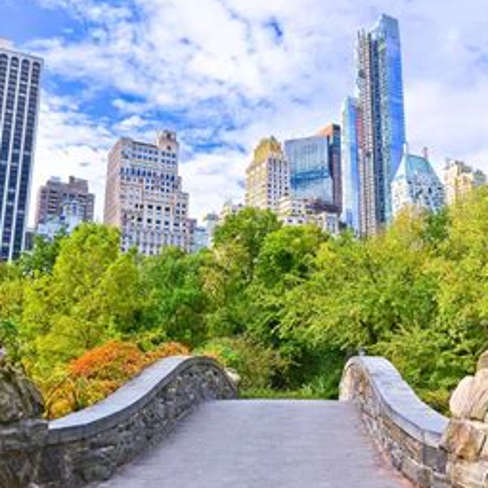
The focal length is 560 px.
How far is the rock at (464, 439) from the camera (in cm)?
373.2
